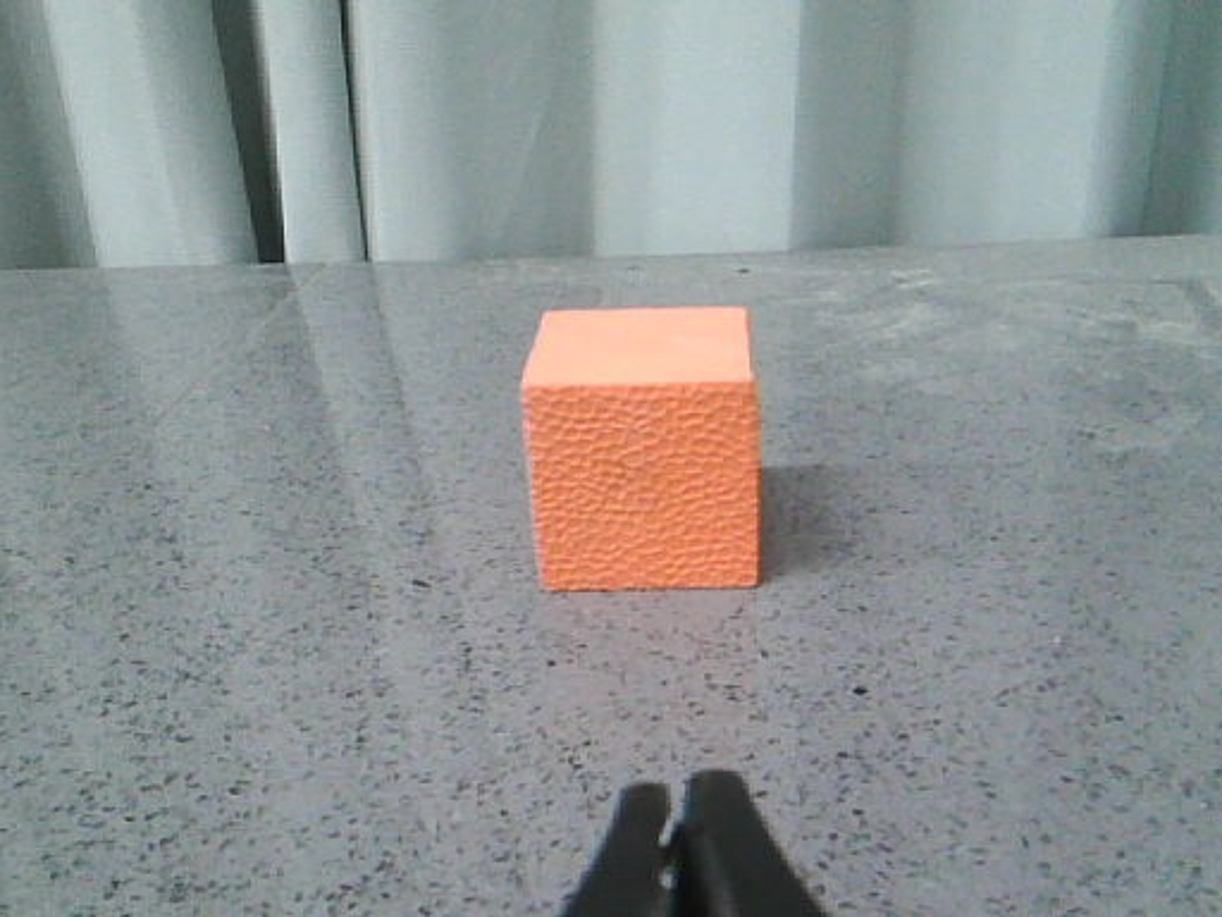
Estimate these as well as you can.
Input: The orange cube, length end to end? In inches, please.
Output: 3.2 inches
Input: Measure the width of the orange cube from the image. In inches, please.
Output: 2.3 inches
